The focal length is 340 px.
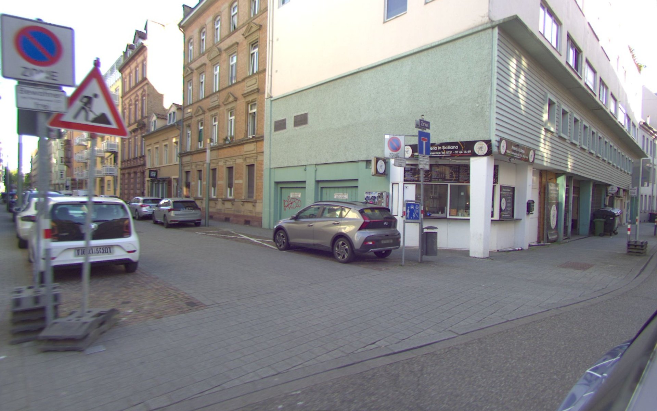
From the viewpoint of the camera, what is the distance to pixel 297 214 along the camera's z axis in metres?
9.91

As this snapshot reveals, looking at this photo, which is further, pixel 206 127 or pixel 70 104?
pixel 206 127

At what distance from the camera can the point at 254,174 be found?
1865cm

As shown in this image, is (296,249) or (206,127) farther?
(206,127)

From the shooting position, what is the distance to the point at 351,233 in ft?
26.8

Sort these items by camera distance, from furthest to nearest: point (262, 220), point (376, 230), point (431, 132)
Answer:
point (262, 220)
point (431, 132)
point (376, 230)

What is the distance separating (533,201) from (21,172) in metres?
18.8

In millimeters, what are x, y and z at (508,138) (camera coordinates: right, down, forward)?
(5306, -1734, 9768)

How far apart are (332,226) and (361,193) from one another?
446 centimetres

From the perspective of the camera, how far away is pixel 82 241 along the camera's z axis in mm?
5997

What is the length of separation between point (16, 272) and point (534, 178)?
15889 mm

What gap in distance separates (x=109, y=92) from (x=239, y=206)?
16.1 m

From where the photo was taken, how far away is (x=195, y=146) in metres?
24.3

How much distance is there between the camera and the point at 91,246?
610 cm

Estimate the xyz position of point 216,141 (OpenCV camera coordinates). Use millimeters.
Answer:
(-6979, -3721, 21930)

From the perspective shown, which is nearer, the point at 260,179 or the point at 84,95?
the point at 84,95

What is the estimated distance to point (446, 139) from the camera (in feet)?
34.0

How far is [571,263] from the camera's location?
8.86m

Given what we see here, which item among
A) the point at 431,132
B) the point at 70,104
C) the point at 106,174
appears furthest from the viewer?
the point at 106,174

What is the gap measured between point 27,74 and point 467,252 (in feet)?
34.3

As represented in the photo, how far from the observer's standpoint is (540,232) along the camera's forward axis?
1407 cm

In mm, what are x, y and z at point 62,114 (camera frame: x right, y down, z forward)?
(-2852, -911, 3701)

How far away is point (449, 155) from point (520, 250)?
3.83m
